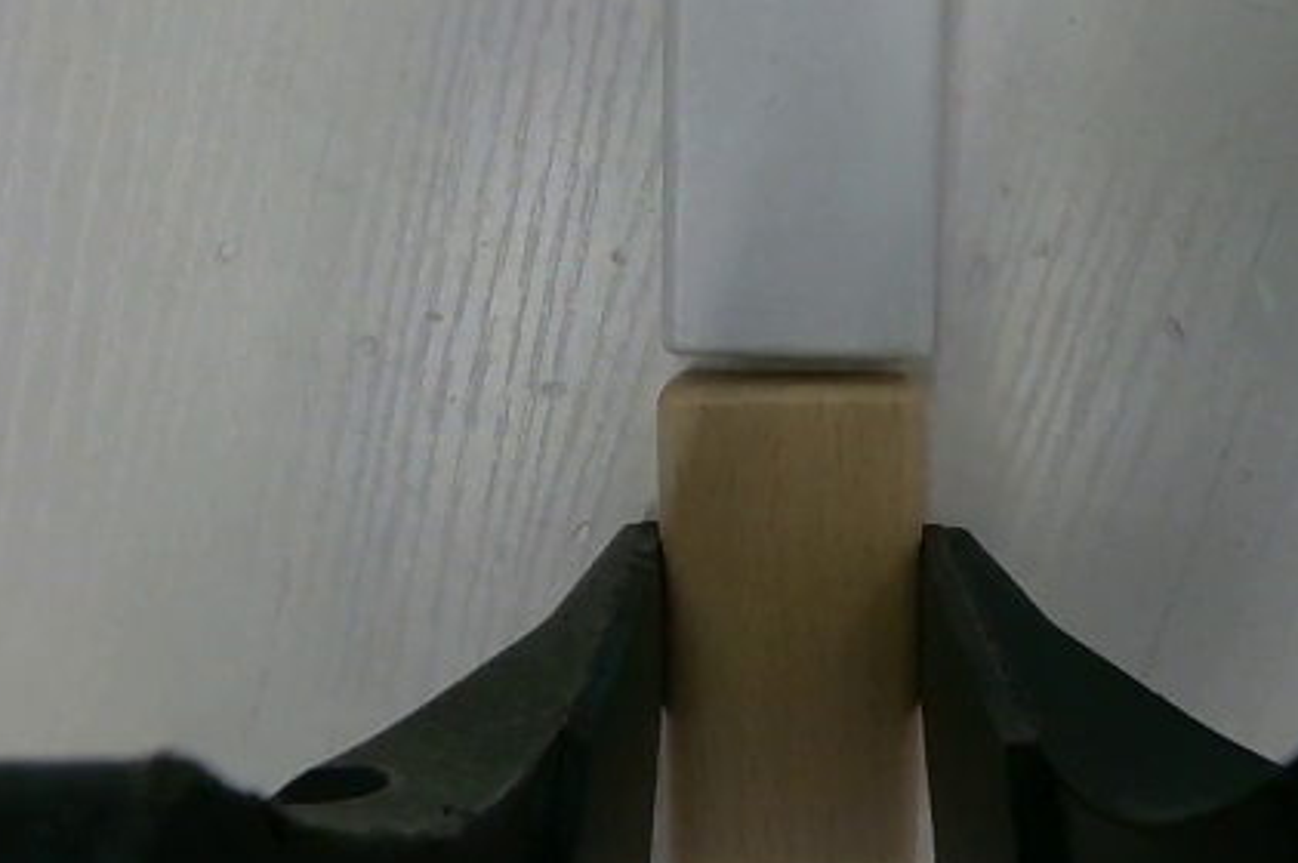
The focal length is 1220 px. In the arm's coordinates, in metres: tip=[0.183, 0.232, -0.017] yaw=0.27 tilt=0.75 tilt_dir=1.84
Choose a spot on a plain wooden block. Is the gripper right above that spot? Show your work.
Plain wooden block: pixel (793, 476)
Going straight down, the gripper lands at: (802, 525)
Error right in the image ≈ 0.000 m
Error up in the image ≈ 0.009 m
Image right, in the arm's axes = (cos(yaw), sin(yaw)) = (cos(0.27), sin(0.27)) = (0.964, 0.267)
Image up, in the arm's axes = (-sin(yaw), cos(yaw)) = (-0.267, 0.964)
Move = error right * image right + error up * image up = 0.000 * (0.964, 0.267) + 0.009 * (-0.267, 0.964) = (-0.002, 0.009) m
New position = tip + move = (0.183, 0.232) + (-0.002, 0.009) = (0.181, 0.241) m
Length of the move = sqrt((-0.002)^2 + 0.009^2) = 0.009 m
Lined up (within 0.02 m)? 0.009 < 0.02, so yes
